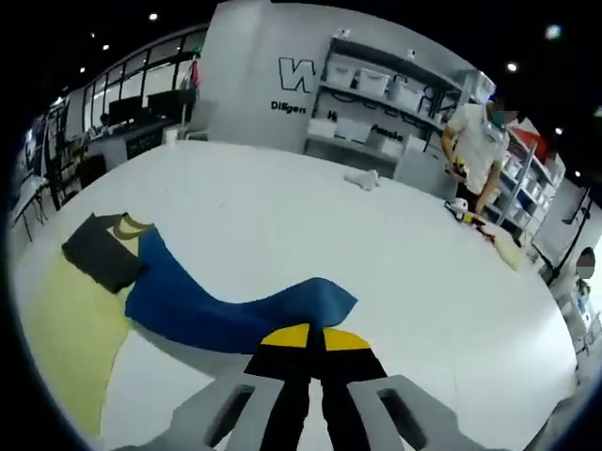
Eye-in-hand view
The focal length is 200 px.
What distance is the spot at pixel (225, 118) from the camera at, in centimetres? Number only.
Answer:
214.4
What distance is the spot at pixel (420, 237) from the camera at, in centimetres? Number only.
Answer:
52.8
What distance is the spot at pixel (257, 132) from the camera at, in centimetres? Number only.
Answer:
232.4
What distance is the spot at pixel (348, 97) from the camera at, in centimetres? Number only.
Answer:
198.4
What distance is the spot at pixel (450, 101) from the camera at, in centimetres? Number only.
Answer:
174.3
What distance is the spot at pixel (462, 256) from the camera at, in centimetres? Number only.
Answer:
50.0
